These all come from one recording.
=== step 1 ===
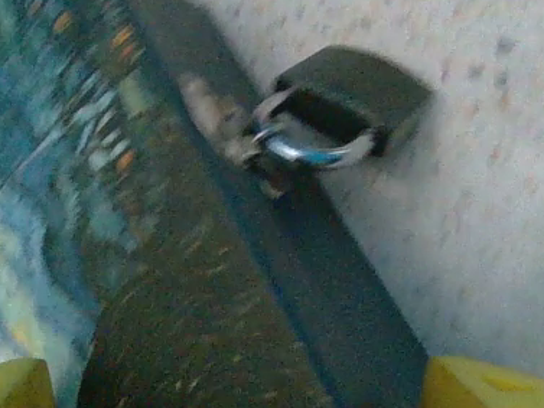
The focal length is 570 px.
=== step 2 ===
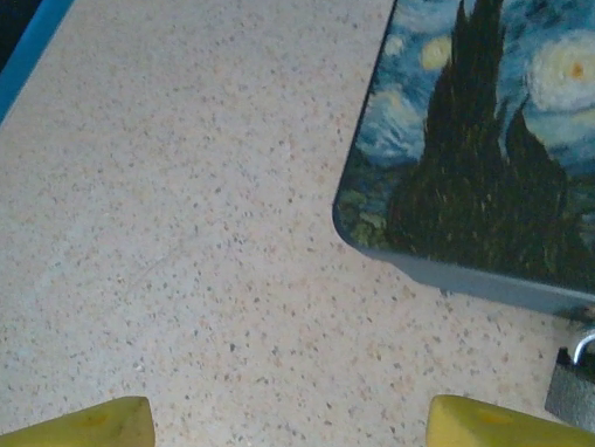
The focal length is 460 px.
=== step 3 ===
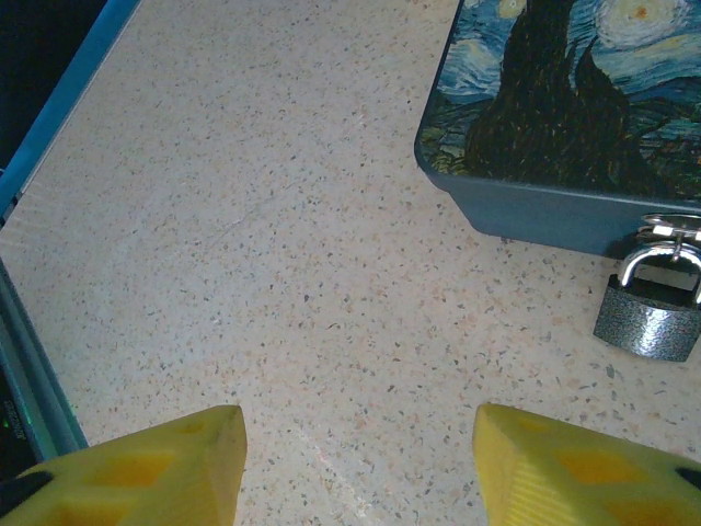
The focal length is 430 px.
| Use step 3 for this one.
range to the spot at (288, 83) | 30.6 centimetres |
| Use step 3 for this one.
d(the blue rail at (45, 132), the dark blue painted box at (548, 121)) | 57.9 centimetres |
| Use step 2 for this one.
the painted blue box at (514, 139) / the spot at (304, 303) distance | 13.2 centimetres |
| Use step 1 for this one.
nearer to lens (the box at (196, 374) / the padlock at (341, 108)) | The box |
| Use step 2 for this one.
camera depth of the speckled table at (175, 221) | 29.4 centimetres |
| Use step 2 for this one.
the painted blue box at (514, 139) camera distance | 13.0 centimetres |
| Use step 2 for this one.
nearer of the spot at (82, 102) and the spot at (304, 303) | The spot at (304, 303) |
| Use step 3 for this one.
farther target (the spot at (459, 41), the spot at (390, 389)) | The spot at (390, 389) |
